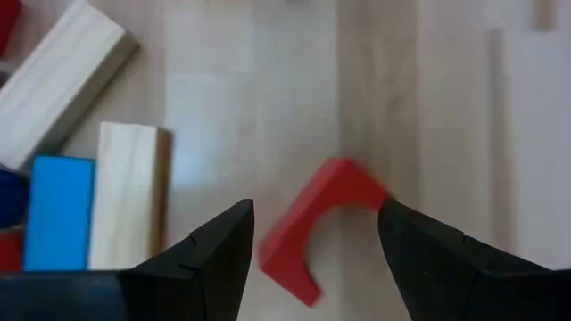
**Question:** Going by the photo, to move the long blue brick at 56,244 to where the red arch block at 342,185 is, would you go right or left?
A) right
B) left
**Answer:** A) right

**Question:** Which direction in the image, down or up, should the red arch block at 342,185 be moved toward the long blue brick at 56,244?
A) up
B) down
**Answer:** B) down

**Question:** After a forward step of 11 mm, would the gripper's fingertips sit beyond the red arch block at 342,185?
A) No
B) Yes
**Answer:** A) No

